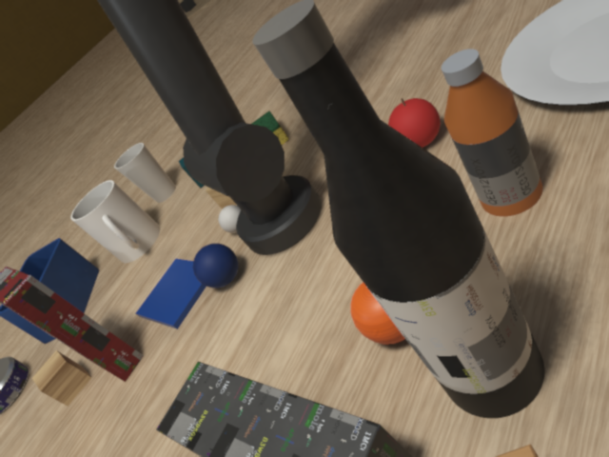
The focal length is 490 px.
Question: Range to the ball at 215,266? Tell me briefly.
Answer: Looks like 0.591 m.

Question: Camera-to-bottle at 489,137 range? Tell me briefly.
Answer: 0.405 m from the camera.

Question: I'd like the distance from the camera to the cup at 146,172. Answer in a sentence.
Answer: The depth is 0.865 m.

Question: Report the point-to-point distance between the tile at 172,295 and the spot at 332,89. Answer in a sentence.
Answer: It's about 0.515 m.

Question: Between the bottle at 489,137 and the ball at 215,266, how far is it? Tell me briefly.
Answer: Somewhere around 0.343 m.

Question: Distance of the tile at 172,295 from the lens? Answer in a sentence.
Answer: The camera is 0.662 m from the tile at 172,295.

